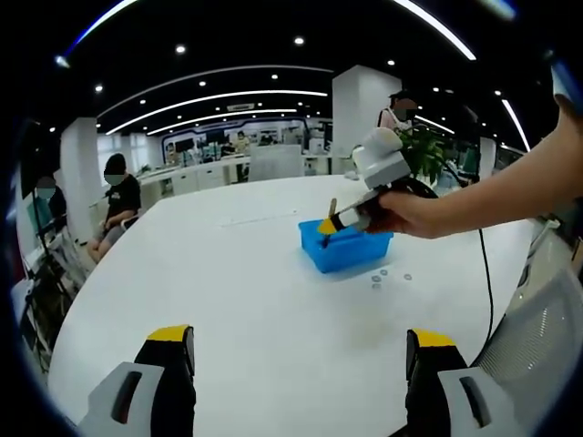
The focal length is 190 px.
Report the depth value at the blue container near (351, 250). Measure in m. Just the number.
0.345
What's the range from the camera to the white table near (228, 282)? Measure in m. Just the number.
0.330
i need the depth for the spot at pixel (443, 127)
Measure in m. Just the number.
3.628
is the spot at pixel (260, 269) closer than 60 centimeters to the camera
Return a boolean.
true
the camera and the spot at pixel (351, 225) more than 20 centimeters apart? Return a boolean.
true
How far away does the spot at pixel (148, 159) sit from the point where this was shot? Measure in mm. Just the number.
3778
